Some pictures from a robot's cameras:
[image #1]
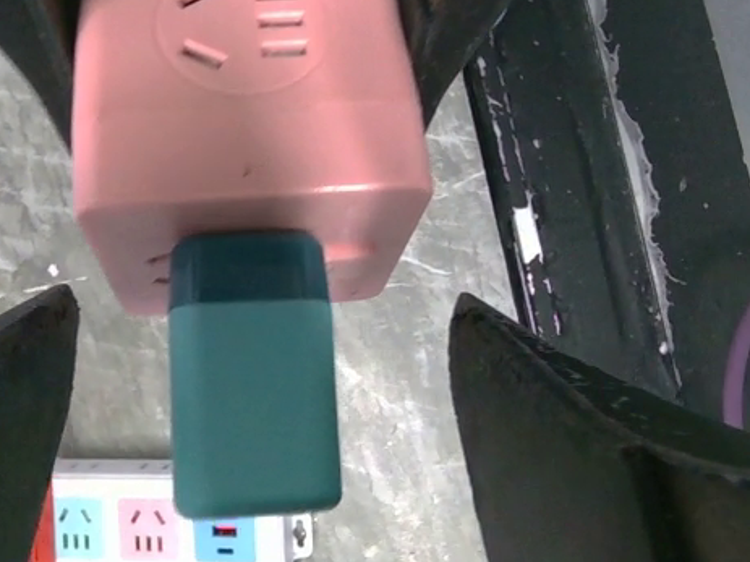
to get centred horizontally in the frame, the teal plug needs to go right.
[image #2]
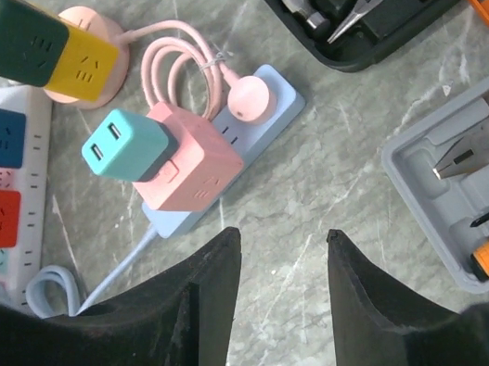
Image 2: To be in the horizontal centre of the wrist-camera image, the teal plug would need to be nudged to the right.
